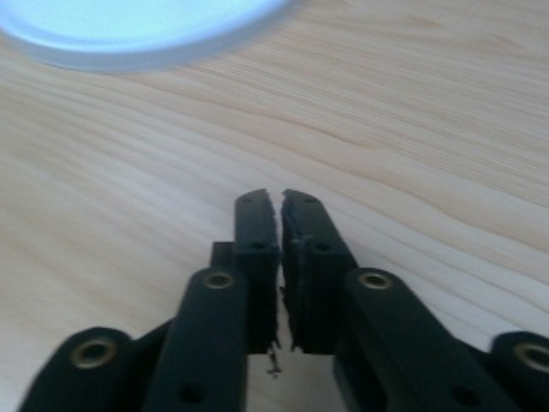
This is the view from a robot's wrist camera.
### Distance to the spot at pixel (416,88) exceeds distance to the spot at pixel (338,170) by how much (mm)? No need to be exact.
26

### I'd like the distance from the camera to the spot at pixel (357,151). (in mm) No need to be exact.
159

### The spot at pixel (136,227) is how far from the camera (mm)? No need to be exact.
139

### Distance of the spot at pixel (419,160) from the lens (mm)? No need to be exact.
157

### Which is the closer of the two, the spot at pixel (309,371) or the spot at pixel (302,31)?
spot at pixel (309,371)

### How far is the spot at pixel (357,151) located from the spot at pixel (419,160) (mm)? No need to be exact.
24

